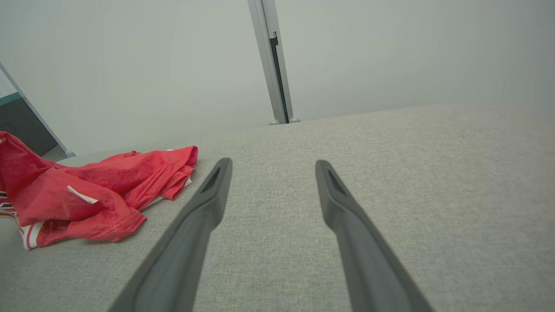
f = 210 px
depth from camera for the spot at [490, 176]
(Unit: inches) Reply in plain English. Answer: The spot at [490, 176] lies at roughly 8.0 inches from the camera.
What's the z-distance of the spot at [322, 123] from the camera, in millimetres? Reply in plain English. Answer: Measured from the camera, the spot at [322, 123] is 385 millimetres away.
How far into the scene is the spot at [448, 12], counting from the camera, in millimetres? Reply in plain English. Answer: The estimated depth of the spot at [448, 12] from the camera is 489 millimetres.
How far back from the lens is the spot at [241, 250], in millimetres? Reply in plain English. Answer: The depth of the spot at [241, 250] is 187 millimetres.
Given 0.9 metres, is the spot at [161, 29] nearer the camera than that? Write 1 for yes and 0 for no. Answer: 1
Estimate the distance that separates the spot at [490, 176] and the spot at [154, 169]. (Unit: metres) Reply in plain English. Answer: The Euclidean distance from the spot at [490, 176] to the spot at [154, 169] measures 0.381 metres.
